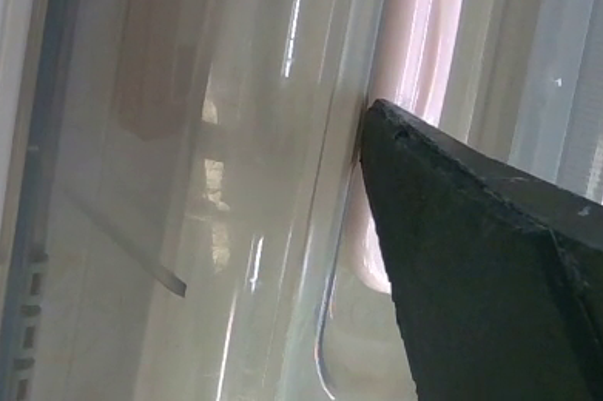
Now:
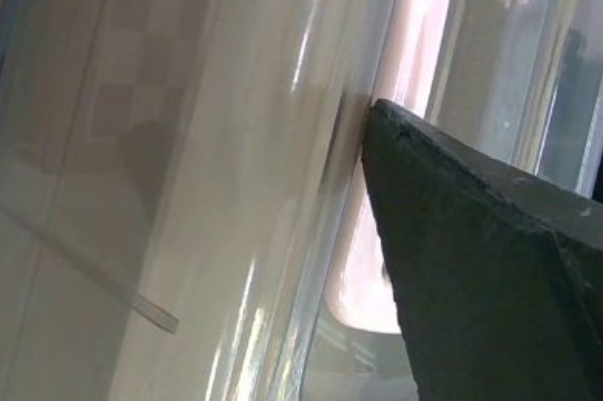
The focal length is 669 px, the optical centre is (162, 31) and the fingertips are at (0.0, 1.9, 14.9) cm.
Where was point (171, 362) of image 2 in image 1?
[189, 326]
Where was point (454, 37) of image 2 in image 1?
out of view
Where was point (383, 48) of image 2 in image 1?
[380, 28]
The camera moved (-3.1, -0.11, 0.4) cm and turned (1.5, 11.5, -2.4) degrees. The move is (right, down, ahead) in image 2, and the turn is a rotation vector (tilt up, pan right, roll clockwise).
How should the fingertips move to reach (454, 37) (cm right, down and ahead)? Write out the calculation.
In image 1: out of view, so can't triangulate
Depth by eye ~ 17.4 cm
Right of the camera = (x - centre x) * depth / focal length = (454 - 162) * 17.4 / 669 = 7.6 cm
Down from the camera = (y - centre y) * depth / focal length = (37 - 31) * 17.4 / 669 = 0.2 cm
Offset = (right, down, depth) - fingertips = (7.6, 0.2, 17.4) - (0.0, 1.9, 14.9) = (7.6, -1.7, 2.5) cm
Between the fingers? no
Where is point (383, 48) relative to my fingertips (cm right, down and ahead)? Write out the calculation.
In image 1: (380, 28)
Lens distortion: small
With the camera's turn undone = (380, 28) rotated by (-1.5, -11.5, 2.4) degrees = (238, 51)
Disparity in x = 238 - 383 = -145 px
Pixels from centre = 238 - 162 = 76 px
Depth = (focal length * move right - pixels from centre * move ahead) / disparity = (669 * (-3.1) - 76 * 0.4) / (-145) = (-2073.9 - 30.4) / (-145) = -2104.3 / (-145) = 14.5 cm
Right of the camera = (x - centre x) * depth / focal length = (383 - 162) * 14.5 / 669 = 4.8 cm
Down from the camera = (y - centre y) * depth / focal length = (48 - 31) * 14.5 / 669 = 0.4 cm
Offset = (right, down, depth) - fingertips = (4.8, 0.4, 14.5) - (0.0, 1.9, 14.9) = (4.8, -1.5, -0.4) cm
Between the fingers? maybe
